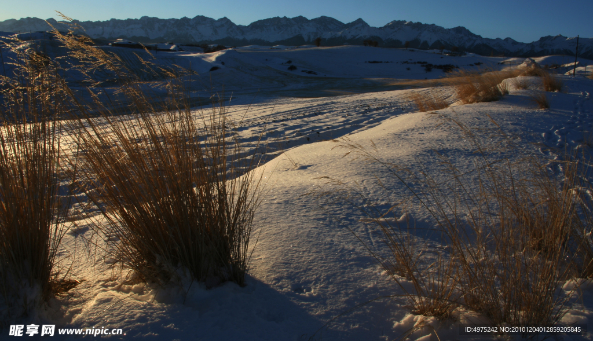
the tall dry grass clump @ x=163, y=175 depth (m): 2.23
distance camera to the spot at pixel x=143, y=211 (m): 2.14
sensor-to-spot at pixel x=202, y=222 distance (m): 2.21
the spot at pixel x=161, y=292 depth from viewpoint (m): 2.19
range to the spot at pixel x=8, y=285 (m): 2.03
